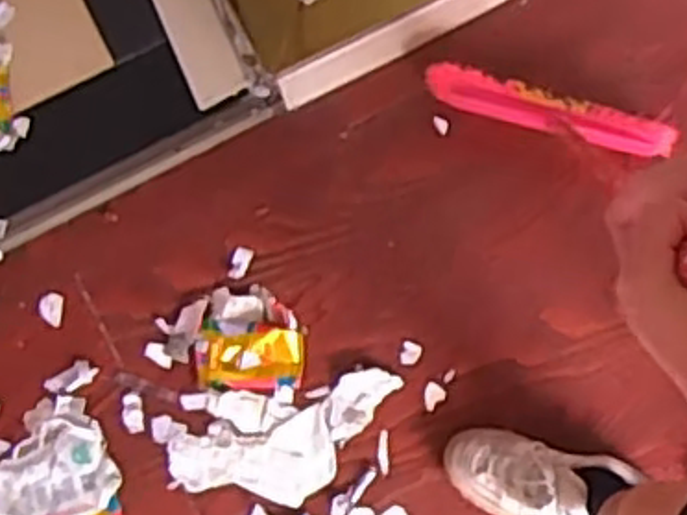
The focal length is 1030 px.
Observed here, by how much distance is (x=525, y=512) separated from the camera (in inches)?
48.34

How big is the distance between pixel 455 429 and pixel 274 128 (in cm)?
46.4

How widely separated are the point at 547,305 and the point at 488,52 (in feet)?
1.175

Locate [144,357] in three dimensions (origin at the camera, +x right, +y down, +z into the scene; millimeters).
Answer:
(-256, 128, 1324)

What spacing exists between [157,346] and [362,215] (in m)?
0.320

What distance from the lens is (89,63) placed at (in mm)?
1424

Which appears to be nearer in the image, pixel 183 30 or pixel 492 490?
pixel 492 490

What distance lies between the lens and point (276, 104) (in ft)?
4.558

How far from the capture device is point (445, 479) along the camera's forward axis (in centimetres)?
130.0

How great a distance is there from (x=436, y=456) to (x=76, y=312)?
0.500 meters

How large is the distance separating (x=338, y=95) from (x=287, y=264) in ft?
0.790

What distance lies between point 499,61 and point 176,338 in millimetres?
581

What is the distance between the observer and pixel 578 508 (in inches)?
46.61

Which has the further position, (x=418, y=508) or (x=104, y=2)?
(x=104, y=2)

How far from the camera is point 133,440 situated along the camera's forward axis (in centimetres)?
130.6

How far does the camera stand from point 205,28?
1408mm

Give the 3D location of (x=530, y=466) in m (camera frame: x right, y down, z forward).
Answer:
(0.225, 0.251, 1.232)

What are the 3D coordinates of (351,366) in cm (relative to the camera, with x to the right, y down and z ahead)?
(1.1, 14.1, 133.4)

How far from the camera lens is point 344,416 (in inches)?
51.60

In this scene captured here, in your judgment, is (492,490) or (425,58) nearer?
(492,490)

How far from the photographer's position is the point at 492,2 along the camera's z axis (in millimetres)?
1401
